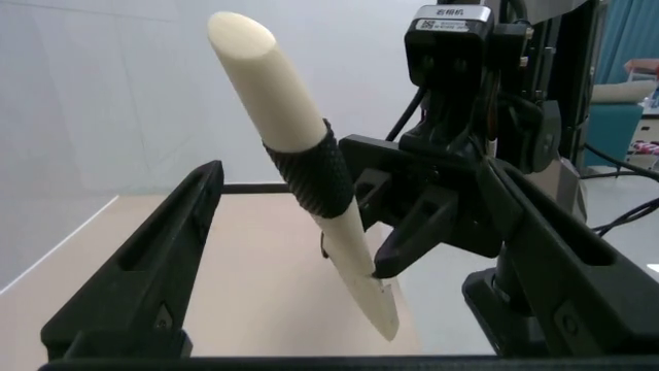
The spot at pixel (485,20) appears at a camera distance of 8 in.
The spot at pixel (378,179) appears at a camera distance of 8 in.
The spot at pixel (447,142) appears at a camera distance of 8 in.
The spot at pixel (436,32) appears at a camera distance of 8 in.
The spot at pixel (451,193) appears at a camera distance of 8 in.
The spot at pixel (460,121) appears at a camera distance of 9 in.
